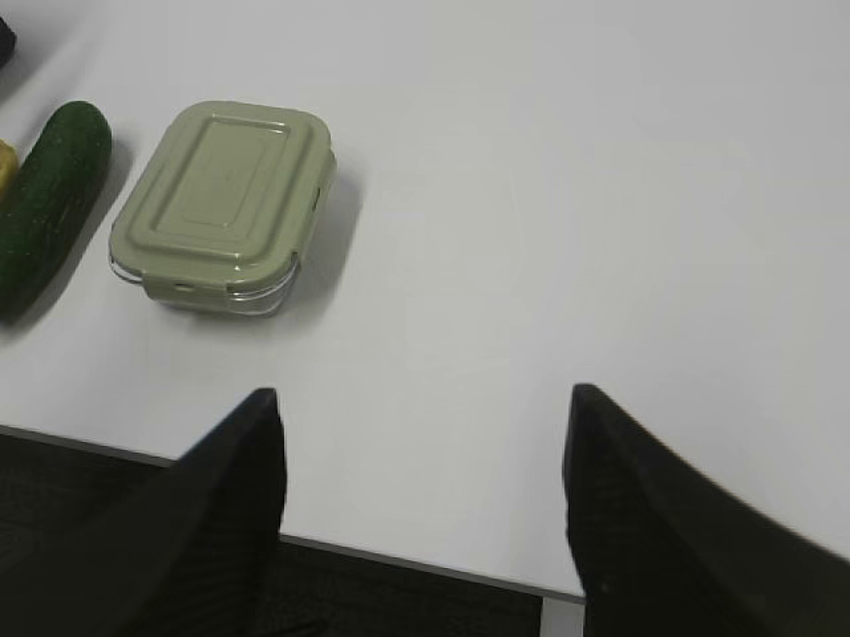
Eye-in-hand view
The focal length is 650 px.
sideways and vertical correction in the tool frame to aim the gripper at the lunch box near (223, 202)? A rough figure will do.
0.11 metres left; 0.03 metres down

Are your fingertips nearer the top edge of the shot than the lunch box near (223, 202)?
no

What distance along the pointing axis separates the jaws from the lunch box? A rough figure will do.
0.26 metres

